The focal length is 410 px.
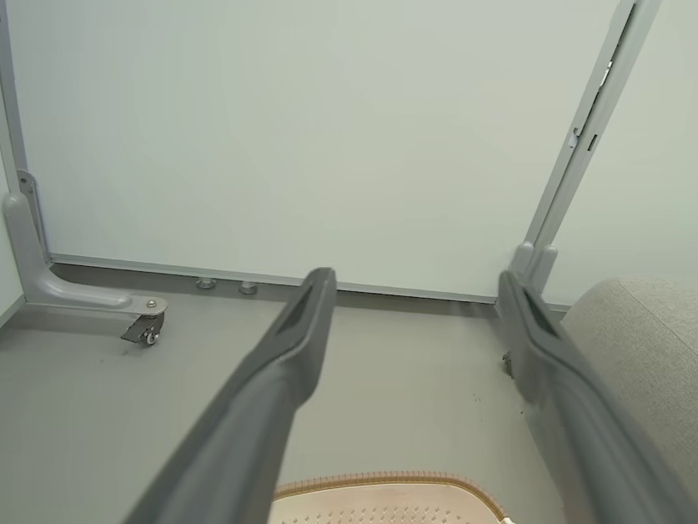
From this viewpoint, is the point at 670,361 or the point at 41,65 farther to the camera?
the point at 41,65

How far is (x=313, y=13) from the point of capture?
64.3 cm

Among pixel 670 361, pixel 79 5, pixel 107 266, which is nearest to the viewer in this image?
pixel 670 361

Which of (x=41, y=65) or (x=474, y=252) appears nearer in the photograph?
(x=41, y=65)

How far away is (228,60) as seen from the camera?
0.672m

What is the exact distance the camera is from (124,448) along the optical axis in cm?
60.7

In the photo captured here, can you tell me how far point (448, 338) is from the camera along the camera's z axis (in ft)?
3.002

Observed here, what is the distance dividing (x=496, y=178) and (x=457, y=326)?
363mm

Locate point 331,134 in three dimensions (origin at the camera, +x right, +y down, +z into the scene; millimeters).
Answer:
(-30, -230, 743)

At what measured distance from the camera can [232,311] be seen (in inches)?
35.02

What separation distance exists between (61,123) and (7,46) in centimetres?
12.4

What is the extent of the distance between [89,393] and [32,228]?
26.9 cm

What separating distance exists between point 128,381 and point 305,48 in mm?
612

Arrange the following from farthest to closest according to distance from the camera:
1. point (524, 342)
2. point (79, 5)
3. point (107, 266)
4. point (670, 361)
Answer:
point (107, 266)
point (79, 5)
point (670, 361)
point (524, 342)

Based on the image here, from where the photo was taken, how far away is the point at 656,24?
66.9 centimetres

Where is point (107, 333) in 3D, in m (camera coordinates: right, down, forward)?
(-0.431, 0.128, 0.783)

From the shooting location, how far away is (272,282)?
0.893 metres

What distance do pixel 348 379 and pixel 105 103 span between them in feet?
2.030

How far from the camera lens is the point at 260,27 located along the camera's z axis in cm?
65.0

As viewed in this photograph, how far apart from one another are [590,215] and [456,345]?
16.64 inches

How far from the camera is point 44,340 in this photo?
753 mm

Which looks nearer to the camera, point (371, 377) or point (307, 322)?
point (307, 322)

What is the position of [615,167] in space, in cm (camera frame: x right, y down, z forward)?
(57.2, -20.5, 80.4)
